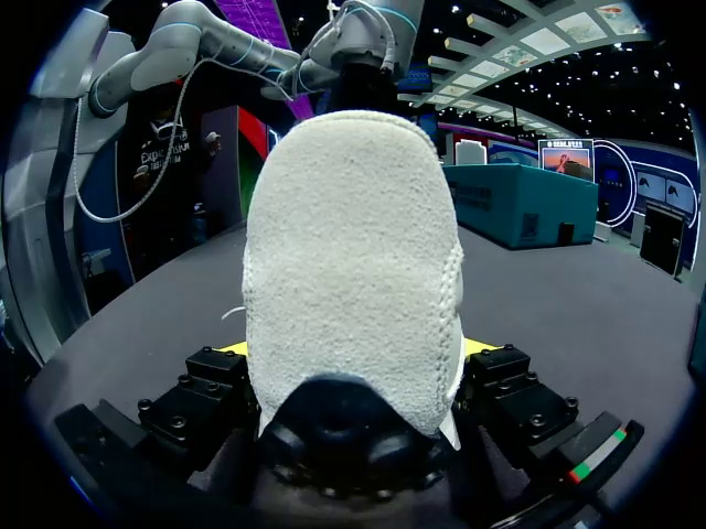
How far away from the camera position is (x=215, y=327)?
166 mm

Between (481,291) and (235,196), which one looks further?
(235,196)

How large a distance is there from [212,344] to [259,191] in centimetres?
14.7

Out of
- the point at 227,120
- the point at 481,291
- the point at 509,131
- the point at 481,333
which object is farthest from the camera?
the point at 509,131

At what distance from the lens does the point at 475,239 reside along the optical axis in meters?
0.40

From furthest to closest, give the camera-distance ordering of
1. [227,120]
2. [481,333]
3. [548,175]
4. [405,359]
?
1. [227,120]
2. [548,175]
3. [481,333]
4. [405,359]

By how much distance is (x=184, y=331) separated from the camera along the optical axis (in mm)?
155

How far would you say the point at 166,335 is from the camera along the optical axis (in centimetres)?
14.4

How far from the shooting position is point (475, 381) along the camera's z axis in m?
0.07

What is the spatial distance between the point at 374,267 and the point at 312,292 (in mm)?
16

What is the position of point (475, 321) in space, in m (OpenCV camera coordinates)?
(0.097, 0.056, 0.170)

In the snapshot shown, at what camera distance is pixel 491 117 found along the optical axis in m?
5.63

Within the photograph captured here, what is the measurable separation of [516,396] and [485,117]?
8130 mm

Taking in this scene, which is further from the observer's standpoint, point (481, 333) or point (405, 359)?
point (481, 333)

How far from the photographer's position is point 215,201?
3.72m

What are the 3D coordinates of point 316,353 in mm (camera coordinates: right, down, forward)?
(-10, 24, 53)

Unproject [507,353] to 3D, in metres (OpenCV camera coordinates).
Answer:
(0.057, 0.038, 0.070)

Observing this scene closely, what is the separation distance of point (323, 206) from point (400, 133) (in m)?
0.03

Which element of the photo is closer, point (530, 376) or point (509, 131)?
point (530, 376)

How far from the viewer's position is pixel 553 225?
12.50 inches

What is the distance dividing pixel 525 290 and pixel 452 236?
0.22m

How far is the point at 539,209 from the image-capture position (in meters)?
0.31

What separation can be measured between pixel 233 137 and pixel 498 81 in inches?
274.12
